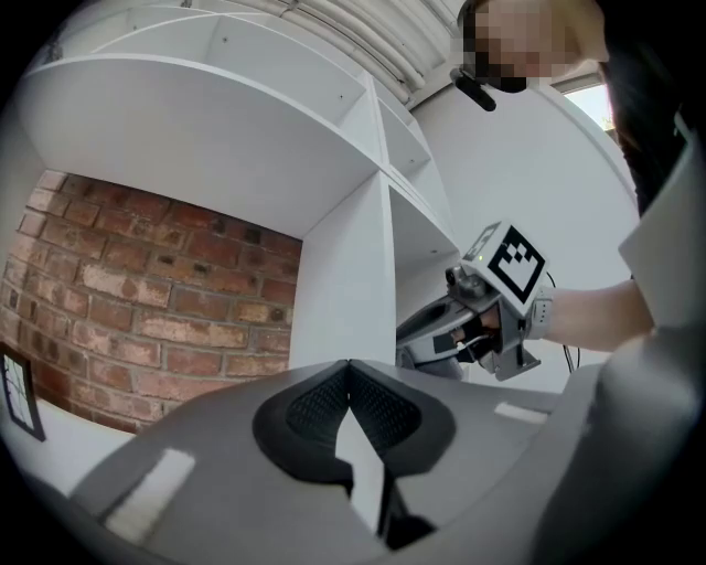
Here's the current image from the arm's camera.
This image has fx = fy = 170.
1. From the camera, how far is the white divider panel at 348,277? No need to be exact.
about 192 millimeters
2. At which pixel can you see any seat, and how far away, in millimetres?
no seat in this image
